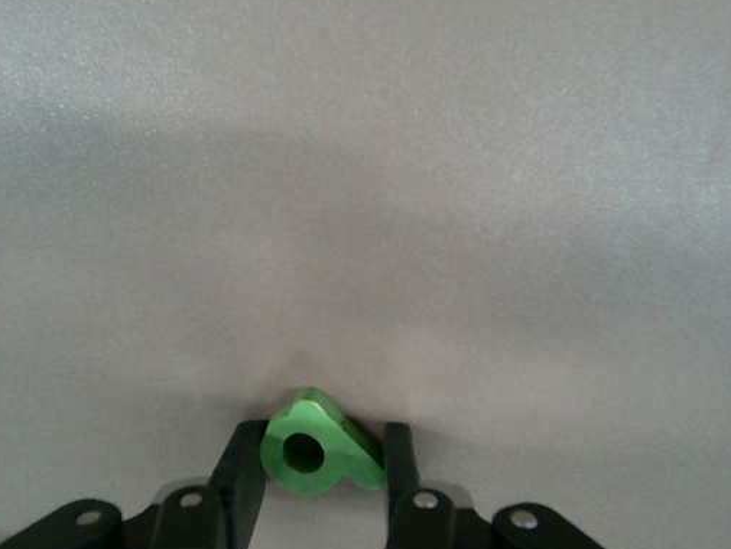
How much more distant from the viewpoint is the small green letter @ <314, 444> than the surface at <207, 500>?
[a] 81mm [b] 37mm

[b]

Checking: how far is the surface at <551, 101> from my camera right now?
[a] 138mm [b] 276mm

[a]

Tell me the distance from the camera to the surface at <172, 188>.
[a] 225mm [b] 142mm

[b]

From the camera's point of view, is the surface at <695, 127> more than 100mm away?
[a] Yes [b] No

[a]

